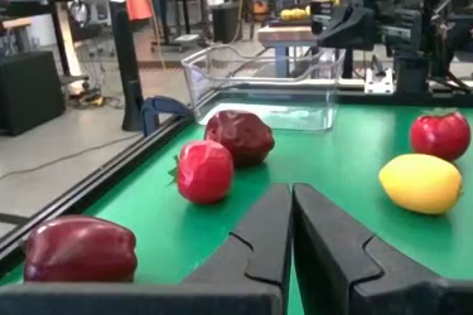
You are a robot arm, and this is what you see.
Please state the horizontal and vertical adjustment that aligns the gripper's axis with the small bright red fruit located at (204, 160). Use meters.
0.064 meters to the left, 0.114 meters down.
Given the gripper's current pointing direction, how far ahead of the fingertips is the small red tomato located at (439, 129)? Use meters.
0.347 meters.
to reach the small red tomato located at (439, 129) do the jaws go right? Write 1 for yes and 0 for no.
1
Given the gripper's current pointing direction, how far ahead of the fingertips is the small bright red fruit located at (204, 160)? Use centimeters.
29.0 centimeters.
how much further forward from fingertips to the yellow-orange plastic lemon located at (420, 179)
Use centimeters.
24.8 centimeters.
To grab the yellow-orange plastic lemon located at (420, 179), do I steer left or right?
Right.
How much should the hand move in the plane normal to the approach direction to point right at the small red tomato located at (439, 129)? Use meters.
0.199 meters to the right, 0.100 meters down.
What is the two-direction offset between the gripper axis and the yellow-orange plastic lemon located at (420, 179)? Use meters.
0.142 meters to the right, 0.115 meters down.
